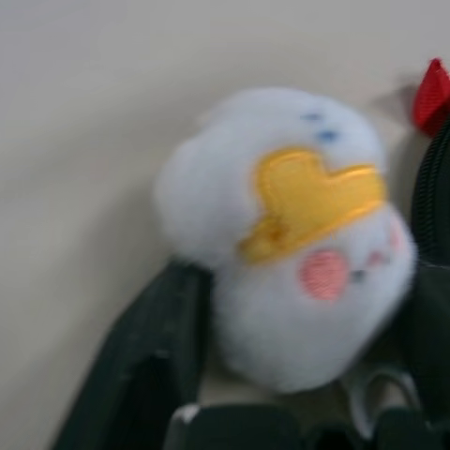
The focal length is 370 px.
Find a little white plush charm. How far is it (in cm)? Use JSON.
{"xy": [284, 235], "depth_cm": 7.5}
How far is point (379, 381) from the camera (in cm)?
9.2
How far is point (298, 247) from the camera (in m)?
0.075
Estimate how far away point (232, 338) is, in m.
0.078
